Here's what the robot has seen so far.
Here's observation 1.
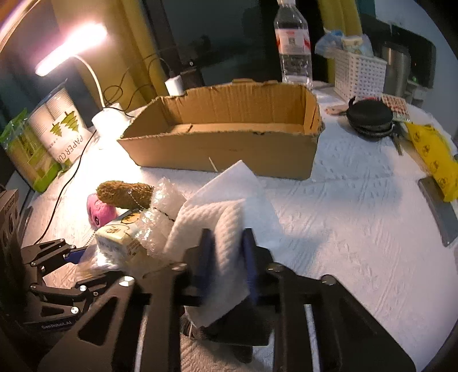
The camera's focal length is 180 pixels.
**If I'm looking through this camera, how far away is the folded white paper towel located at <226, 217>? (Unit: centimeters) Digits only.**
11.8

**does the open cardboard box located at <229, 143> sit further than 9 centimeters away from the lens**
Yes.

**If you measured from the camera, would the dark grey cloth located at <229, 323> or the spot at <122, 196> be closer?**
dark grey cloth located at <229, 323>

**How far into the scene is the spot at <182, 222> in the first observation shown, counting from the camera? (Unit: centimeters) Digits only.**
12.4

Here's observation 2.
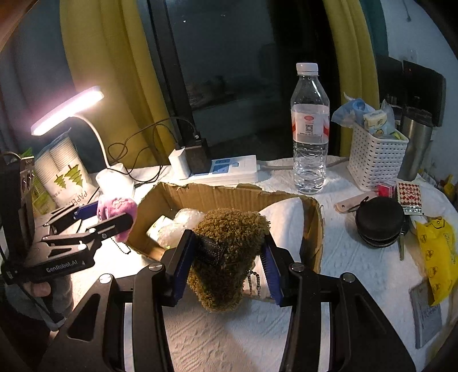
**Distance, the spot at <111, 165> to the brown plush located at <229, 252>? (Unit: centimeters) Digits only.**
43.8

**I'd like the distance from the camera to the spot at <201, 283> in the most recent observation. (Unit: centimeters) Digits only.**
10.3

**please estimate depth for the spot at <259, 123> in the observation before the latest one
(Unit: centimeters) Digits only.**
26.4

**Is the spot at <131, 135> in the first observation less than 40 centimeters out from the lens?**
Yes.

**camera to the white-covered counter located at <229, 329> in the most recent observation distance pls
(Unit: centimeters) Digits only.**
15.6

